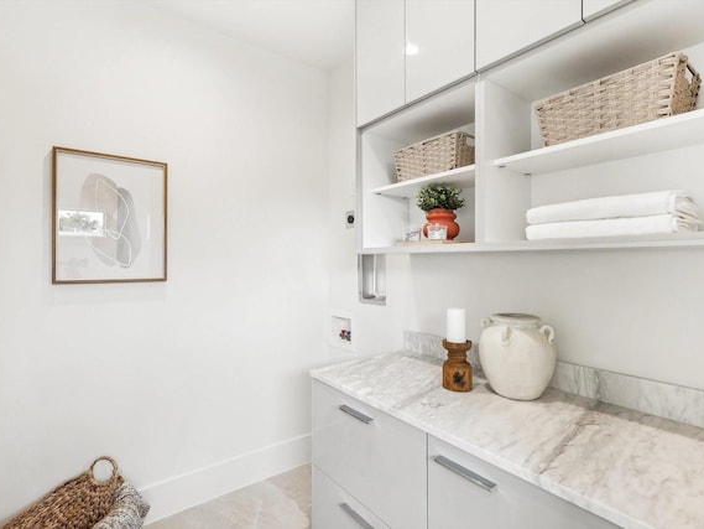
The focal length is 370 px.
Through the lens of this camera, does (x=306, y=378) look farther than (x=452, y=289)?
Yes

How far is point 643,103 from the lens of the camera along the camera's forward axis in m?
0.99

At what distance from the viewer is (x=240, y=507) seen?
1.99m

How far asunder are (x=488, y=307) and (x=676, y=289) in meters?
0.62

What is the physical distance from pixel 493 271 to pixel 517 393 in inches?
21.1

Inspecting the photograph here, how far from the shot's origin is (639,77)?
0.99 meters

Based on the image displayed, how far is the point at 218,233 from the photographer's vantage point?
6.93 ft

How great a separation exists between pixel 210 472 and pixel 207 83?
2.17 metres

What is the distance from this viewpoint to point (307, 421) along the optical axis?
2481mm

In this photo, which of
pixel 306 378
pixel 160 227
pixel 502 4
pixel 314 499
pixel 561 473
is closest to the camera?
pixel 561 473

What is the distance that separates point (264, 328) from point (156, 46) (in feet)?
5.38

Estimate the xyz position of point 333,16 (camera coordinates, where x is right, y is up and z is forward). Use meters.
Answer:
(-0.10, 1.31, 1.97)

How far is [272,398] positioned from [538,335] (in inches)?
65.7

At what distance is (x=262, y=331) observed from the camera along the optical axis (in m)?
2.29

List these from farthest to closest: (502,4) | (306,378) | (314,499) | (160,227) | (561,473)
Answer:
(306,378) → (160,227) → (314,499) → (502,4) → (561,473)

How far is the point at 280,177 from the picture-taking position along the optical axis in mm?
2347

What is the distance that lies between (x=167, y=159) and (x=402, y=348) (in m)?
1.60

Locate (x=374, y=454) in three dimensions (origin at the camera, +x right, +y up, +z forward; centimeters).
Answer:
(7, -65, 128)

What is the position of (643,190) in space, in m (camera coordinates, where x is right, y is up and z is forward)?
(0.91, 0.23, 1.20)

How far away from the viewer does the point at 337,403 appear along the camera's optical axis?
145 centimetres

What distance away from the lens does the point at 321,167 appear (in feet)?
8.31

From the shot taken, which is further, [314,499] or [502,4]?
[314,499]
